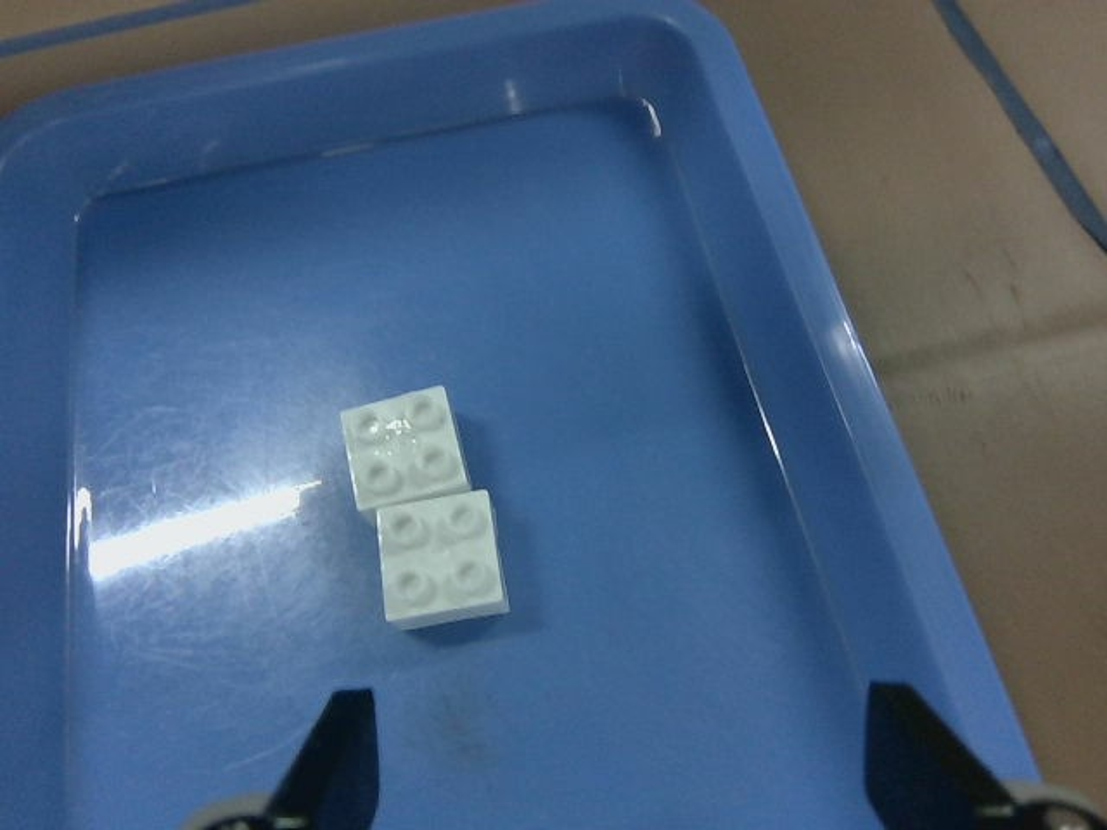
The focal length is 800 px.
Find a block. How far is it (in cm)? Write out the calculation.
Position in the image: (440, 552)
Endpoints: (428, 500), (449, 621)
Size in pixels = sqrt((449 - 428)^2 + (621 - 500)^2) = 123 px
Physical size: about 3.4 cm
Depth = focal length * physical size / size in pixels = 800 * 3.4 / 123 = 22.1 cm
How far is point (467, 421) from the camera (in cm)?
25.7
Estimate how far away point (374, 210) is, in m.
0.29
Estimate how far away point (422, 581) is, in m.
0.22
